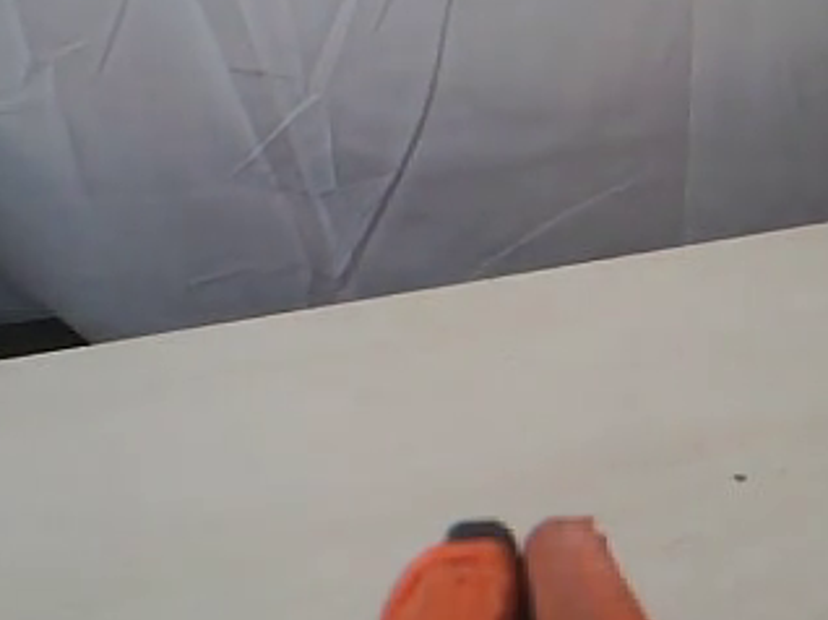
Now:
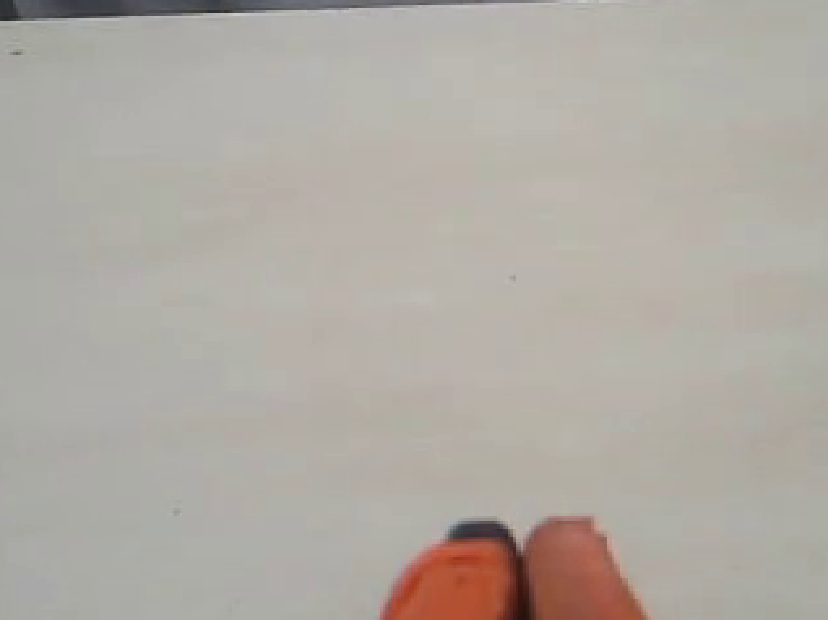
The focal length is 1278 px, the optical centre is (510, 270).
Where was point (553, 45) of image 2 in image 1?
[326, 368]
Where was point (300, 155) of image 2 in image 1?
[88, 550]
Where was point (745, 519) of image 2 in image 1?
out of view
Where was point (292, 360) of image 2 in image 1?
out of view
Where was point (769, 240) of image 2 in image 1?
hidden
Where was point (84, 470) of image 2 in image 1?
out of view
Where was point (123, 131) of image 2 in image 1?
out of view
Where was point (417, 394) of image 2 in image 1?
out of view
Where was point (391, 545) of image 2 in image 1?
out of view
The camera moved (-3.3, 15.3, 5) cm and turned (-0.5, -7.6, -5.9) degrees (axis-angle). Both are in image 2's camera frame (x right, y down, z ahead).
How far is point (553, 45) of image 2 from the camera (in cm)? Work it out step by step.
Match in image 1: (326, 368)
Lens distortion: small
Without the rotation = (326, 368) rotated by (0.5, 7.6, 5.9) degrees = (488, 345)
Parallax in y = 345 - 45 = 300 px
Pixels from centre = 345 - 270 = 75 px
Depth = (focal length × move down - pixels from centre × move ahead) / parallax = (1278 × 15.3 - 75 × 5) / 300 = (19553.4 - 375) / 300 = 19178.4 / 300 = 63.9 cm
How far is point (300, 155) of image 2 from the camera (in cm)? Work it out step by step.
Match in image 1: (88, 550)
Lens distortion: small
Without the rotation = (88, 550) rotated by (0.5, 7.6, 5.9) degrees = (245, 494)
Parallax in y = 494 - 155 = 339 px
Pixels from centre = 494 - 270 = 224 px
Depth = (focal length × move down - pixels from centre × move ahead) / parallax = (1278 × 15.3 - 224 × 5) / 339 = (19553.4 - 1120) / 339 = 18433.4 / 339 = 54.4 cm
